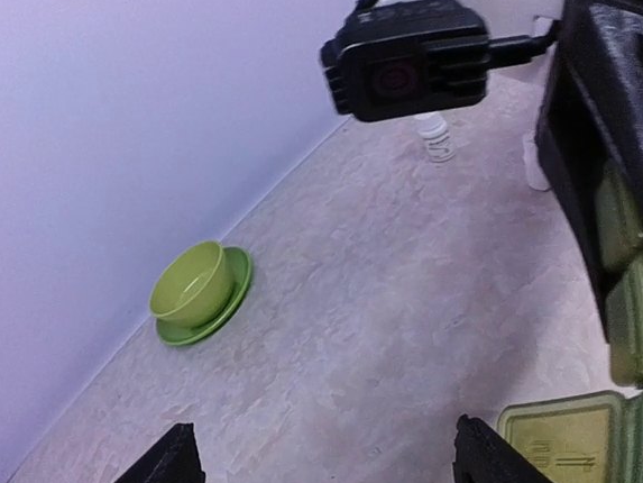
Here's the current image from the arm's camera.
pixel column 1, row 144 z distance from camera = 39.1cm
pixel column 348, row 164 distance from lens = 54.7cm
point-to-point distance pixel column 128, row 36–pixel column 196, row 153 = 20.6cm
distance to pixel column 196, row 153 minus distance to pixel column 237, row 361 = 19.4cm
